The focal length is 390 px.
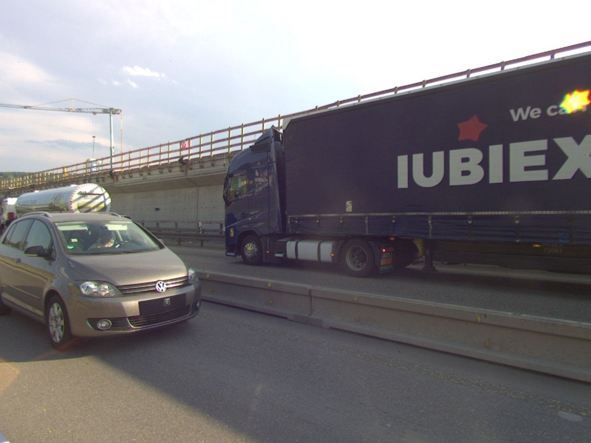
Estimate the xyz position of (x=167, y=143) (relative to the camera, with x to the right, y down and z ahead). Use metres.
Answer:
(-8.51, -5.02, 25.79)

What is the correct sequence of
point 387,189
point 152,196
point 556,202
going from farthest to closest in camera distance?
1. point 152,196
2. point 387,189
3. point 556,202

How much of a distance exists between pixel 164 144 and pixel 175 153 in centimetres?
110

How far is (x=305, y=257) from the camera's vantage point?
34.2 feet

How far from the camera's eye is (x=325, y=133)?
9828 millimetres

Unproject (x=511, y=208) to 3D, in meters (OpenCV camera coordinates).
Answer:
(3.91, -0.23, 7.28)

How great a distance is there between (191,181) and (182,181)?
84cm

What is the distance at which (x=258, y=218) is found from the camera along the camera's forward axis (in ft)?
37.4

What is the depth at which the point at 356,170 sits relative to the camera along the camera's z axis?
9.30 m

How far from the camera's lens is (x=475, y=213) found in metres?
7.79

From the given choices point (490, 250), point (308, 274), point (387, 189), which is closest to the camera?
point (490, 250)

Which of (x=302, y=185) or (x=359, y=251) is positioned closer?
(x=359, y=251)

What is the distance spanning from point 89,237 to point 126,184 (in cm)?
2491

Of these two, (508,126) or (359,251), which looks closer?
(508,126)

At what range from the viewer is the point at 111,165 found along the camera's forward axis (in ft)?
103

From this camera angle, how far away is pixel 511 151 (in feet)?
23.9

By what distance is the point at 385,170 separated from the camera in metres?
8.84

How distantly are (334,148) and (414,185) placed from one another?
2.23 m

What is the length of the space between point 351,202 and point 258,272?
311cm

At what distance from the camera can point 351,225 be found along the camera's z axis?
9.41 metres

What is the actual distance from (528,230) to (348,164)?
155 inches

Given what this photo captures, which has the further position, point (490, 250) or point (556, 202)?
point (490, 250)

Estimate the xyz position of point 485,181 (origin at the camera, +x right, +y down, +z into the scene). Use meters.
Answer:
(3.58, -0.73, 7.54)
